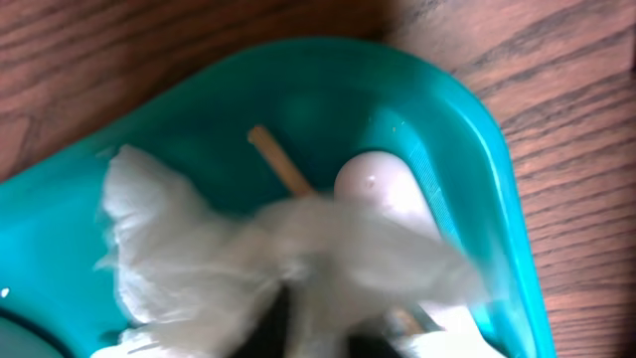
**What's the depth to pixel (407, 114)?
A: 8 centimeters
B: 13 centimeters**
A

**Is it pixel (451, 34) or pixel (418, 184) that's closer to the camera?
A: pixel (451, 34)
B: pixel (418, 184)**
A

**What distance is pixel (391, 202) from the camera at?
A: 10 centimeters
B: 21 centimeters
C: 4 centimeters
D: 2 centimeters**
A

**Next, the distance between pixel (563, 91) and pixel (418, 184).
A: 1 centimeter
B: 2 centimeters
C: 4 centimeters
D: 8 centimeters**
C

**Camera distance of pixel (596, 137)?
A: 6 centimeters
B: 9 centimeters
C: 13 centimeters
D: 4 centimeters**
B

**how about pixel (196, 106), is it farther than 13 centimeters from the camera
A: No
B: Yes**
A

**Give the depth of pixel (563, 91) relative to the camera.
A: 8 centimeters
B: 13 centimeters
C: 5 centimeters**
A

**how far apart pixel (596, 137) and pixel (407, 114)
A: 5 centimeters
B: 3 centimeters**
A

